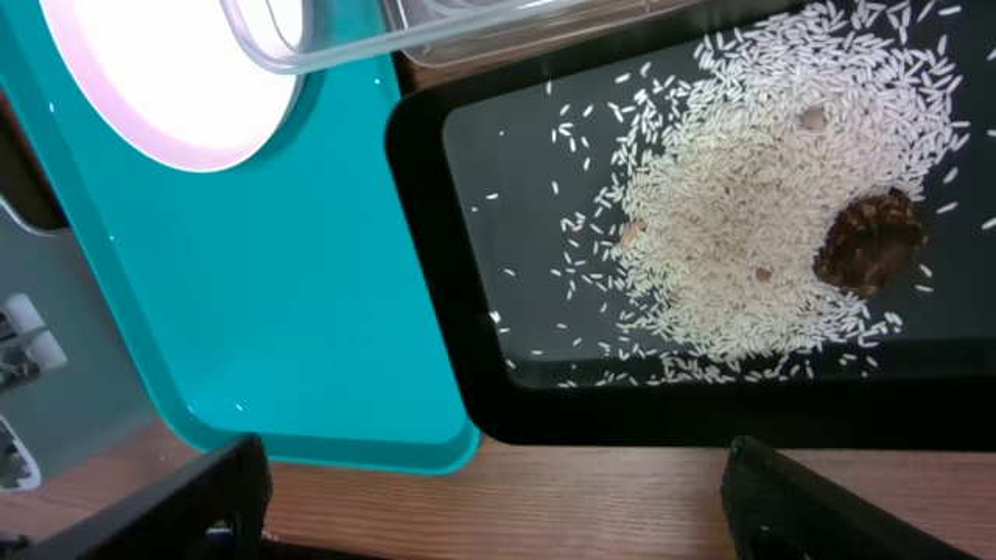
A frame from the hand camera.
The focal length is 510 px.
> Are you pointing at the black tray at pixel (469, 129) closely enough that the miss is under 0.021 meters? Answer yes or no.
No.
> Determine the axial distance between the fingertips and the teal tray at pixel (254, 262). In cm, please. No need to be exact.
25 centimeters.
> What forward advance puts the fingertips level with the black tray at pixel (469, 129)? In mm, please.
194 millimeters.
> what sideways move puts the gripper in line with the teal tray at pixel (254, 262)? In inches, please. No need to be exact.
Left 7 inches.
